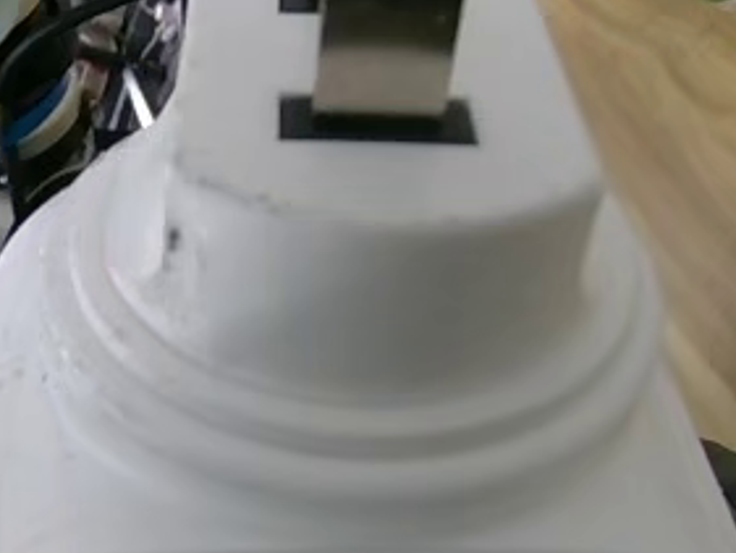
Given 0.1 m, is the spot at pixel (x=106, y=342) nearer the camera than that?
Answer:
Yep
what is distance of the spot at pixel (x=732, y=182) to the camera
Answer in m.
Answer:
I'd say 0.415 m.
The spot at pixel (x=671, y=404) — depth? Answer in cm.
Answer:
7.3 cm.
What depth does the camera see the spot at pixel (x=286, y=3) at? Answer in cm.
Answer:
About 7.3 cm.
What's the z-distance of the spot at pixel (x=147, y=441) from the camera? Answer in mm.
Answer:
It's about 58 mm away.
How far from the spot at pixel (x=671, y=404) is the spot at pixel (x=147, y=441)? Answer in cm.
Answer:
I get 3.7 cm.
